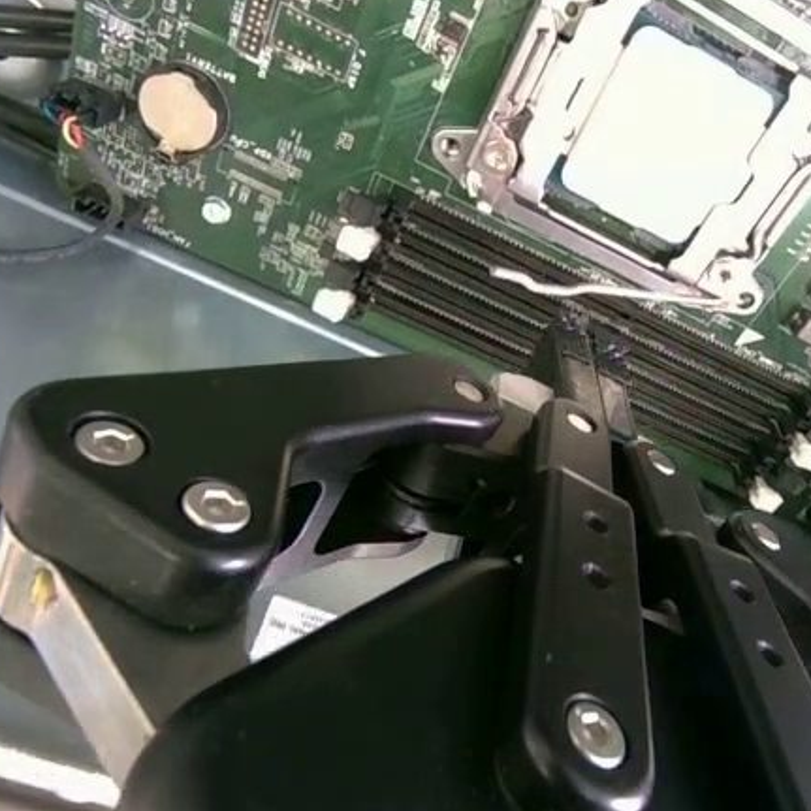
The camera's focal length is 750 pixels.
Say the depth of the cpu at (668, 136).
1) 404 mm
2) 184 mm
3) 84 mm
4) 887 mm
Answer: 2
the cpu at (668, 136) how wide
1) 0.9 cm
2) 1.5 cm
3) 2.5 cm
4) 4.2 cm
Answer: 4
